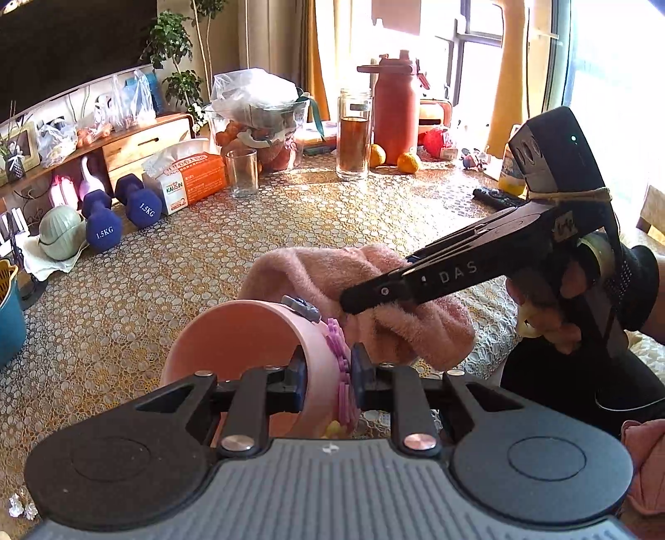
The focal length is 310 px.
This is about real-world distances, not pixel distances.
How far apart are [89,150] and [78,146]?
0.115m

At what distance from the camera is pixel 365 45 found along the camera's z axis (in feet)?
4.641

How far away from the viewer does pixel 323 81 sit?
53.87 inches

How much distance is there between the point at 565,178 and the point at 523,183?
466 millimetres

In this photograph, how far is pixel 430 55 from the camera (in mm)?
1969

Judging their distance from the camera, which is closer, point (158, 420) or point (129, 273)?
point (158, 420)

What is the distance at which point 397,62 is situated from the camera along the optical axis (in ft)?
1.647

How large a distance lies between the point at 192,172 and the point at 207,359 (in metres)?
0.402

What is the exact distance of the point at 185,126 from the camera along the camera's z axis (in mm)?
1380

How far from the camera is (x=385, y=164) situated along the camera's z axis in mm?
623

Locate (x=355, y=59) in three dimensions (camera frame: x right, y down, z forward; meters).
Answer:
(0.147, -1.216, 1.426)

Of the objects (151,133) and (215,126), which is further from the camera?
(151,133)

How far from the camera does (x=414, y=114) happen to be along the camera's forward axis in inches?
22.29

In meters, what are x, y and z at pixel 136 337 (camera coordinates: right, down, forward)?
(-0.194, 0.061, 0.267)

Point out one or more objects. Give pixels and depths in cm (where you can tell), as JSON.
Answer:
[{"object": "red flask", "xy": [395, 108], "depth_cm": 55.5}, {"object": "table", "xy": [291, 233], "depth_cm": 41.2}, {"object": "smooth pink bowl", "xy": [245, 332]}, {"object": "orange tissue box", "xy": [187, 179], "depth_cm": 45.1}, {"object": "empty glass", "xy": [242, 173]}, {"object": "fluffy pink towel", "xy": [400, 329], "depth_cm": 18.4}]

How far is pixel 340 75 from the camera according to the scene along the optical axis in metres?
1.422

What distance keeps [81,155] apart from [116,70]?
0.495 metres

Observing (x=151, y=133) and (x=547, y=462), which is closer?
(x=547, y=462)
